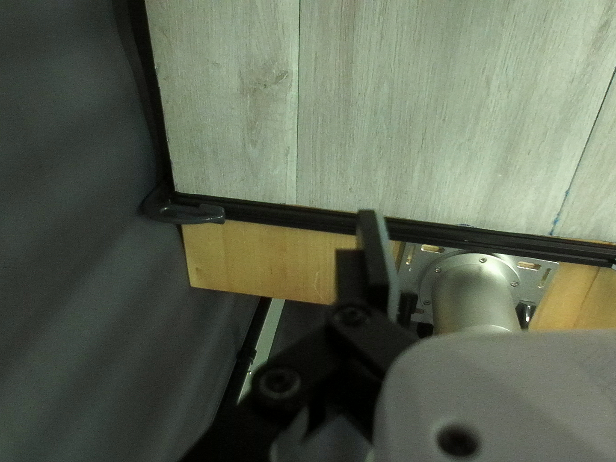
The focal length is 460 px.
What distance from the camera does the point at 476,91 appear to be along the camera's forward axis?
46.3 cm

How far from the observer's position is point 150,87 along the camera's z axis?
1.772ft

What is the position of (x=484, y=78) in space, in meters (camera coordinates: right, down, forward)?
(0.176, -0.153, 0.455)

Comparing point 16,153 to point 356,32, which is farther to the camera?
point 356,32

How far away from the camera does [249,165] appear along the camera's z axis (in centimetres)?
55.4

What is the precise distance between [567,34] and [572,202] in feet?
0.599

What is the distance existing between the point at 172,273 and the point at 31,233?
9.35 inches

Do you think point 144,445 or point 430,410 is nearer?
point 430,410

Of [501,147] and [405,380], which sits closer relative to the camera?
[405,380]

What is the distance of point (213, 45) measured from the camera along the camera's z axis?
485 millimetres

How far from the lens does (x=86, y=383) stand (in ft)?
1.554

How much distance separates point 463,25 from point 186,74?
0.951ft

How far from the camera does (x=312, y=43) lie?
1.531ft

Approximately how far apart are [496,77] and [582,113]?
3.79 inches

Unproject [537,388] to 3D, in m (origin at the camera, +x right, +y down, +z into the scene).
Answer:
(0.036, 0.025, 0.071)

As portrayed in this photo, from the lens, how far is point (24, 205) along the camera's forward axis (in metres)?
0.403

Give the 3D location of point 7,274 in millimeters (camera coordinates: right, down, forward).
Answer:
(-245, 36, 387)

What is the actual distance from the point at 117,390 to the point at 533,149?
1.721ft

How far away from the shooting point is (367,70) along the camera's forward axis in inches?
18.52

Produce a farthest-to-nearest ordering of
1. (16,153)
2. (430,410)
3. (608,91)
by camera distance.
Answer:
(608,91) → (16,153) → (430,410)

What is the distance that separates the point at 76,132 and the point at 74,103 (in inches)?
1.08

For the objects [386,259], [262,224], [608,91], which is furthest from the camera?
[262,224]

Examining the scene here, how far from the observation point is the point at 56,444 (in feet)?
1.415
